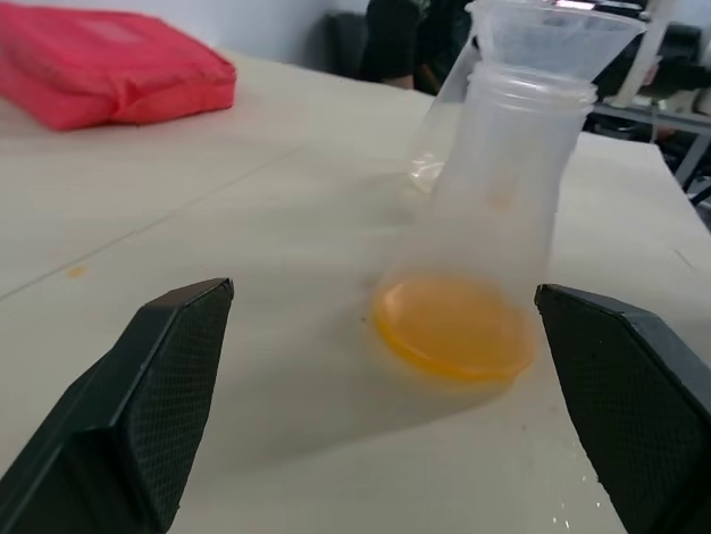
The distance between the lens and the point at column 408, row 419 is 179 millimeters.
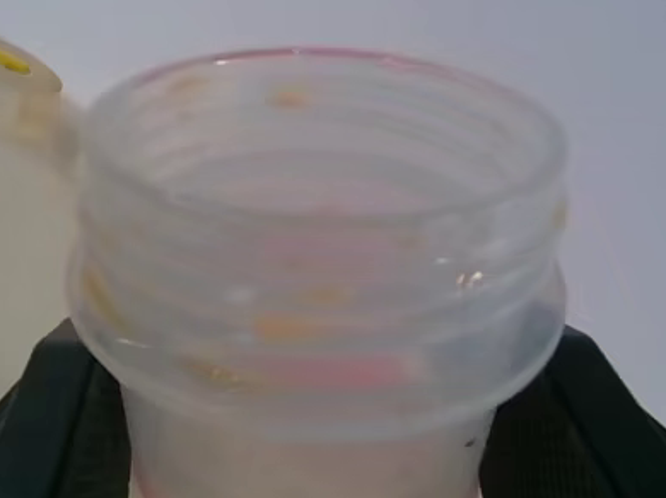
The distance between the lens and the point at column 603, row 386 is 72 millimeters.
